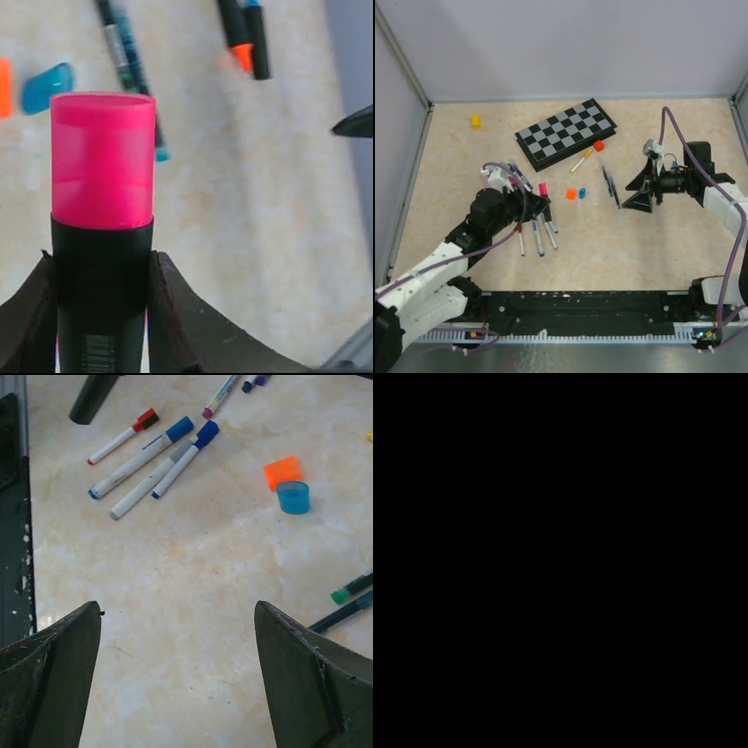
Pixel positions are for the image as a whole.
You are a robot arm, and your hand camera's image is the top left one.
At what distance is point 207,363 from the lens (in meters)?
0.073

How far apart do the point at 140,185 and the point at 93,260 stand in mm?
22

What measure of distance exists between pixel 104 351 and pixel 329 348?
0.525 metres

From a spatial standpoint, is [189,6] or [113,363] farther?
[189,6]

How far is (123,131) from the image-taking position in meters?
0.116

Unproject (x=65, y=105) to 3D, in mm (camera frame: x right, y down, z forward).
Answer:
(-28, -19, 115)

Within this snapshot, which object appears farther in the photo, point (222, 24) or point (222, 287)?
point (222, 24)

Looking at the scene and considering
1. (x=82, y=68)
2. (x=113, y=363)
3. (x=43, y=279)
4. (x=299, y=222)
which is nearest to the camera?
(x=43, y=279)

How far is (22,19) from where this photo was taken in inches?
12.01

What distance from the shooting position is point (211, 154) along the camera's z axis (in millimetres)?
458

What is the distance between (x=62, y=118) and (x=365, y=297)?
2.218 feet

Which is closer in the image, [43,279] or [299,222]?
[43,279]

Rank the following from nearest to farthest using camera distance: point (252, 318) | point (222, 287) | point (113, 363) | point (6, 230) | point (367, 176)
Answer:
point (113, 363) < point (6, 230) < point (222, 287) < point (252, 318) < point (367, 176)

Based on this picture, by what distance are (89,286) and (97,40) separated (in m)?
0.268

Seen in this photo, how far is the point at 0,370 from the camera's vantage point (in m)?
0.065

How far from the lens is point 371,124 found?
0.331 m

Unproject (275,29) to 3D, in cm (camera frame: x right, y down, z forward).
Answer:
(9.7, -17.7, 60.3)

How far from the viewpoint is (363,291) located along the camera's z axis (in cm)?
71.9

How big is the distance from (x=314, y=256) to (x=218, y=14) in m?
0.288

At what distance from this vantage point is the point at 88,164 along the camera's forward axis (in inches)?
4.62

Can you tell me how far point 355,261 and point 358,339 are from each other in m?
0.098

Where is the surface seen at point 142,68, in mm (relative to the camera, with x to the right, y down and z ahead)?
(-35, -88, 383)

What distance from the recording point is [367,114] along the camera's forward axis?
32.0 centimetres
